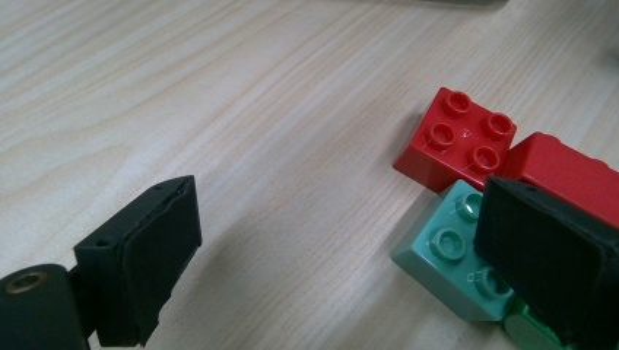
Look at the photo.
- What is the depth value of the teal brick seen at 446,255? A rough figure will do.
- roughly 9 centimetres
- What is the depth value of the red brick seen at 457,137? A rough figure will do.
- roughly 11 centimetres
- How much farther away does pixel 212,79 sit than pixel 523,330? A rough figure will do.
- roughly 4 centimetres
- I'd like to know how much farther pixel 469,209 is than pixel 175,236 from where the camera is. A rough figure will do.
- roughly 2 centimetres
- what's the real distance the red brick seen at 457,137 to pixel 175,236
A rough figure will do.
- roughly 10 centimetres
- Looking at this photo, is pixel 524,24 or pixel 450,181 farther from where the picture was taken?
- pixel 524,24
